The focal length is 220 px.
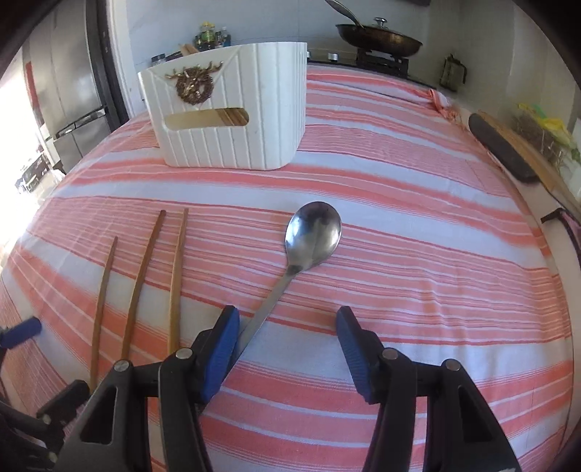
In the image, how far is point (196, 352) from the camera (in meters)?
0.076

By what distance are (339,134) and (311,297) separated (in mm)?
221

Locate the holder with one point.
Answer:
(232, 120)

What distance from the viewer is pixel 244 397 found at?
0.310 feet

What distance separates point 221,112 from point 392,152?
196mm

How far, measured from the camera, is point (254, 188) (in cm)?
18.7

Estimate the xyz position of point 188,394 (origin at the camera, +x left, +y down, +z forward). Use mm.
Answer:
(31, 46, 55)

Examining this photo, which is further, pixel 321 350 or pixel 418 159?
pixel 418 159

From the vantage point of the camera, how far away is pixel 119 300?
0.125 meters

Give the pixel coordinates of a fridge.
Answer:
(73, 102)

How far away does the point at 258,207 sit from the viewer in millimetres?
173

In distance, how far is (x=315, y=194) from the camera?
0.593 ft

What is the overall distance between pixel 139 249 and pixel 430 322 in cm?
21.7

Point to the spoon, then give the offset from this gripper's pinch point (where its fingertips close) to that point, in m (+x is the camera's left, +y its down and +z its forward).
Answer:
(314,236), offset (-0.016, -0.045, 0.007)

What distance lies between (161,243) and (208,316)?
0.076 meters

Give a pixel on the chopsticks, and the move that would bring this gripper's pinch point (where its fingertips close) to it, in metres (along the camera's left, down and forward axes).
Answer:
[142,269], offset (0.107, -0.023, 0.009)

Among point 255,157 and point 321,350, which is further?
point 255,157

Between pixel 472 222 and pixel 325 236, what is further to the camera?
pixel 472 222

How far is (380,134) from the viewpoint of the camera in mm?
258

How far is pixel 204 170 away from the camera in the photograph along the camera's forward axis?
0.687 feet

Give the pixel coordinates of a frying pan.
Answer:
[378,36]

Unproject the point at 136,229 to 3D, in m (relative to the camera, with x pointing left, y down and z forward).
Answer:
(0.132, -0.019, 0.164)
